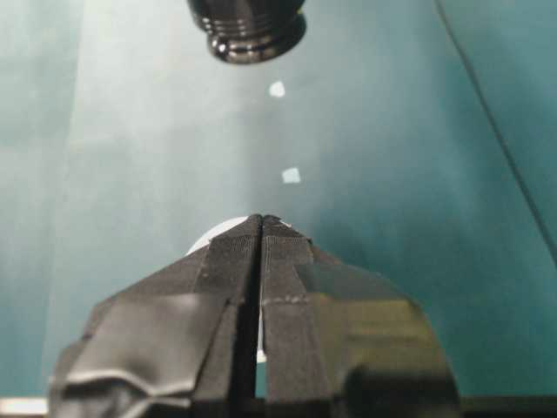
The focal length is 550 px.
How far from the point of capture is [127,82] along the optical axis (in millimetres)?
497

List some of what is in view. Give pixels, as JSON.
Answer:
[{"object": "paper cup", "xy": [210, 237]}]

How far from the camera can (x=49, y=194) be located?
17.32 inches

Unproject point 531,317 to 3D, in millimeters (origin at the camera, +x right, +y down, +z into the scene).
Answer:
(142, 49, 318)

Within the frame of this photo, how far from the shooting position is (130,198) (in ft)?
1.380

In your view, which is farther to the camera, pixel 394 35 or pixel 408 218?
pixel 394 35

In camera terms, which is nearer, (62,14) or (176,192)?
(176,192)

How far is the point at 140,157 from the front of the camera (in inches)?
17.42

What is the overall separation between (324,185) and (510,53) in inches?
7.49

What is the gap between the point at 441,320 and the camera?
326 mm

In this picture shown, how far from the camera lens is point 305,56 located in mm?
472

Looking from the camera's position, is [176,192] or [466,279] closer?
[466,279]

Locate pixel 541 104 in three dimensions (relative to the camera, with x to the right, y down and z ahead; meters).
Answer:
(0.186, -0.096, 0.398)

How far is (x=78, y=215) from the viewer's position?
421mm

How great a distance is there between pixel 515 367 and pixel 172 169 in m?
0.282

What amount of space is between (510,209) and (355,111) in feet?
0.466

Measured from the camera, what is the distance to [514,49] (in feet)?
1.418

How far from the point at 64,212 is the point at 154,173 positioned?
77 mm
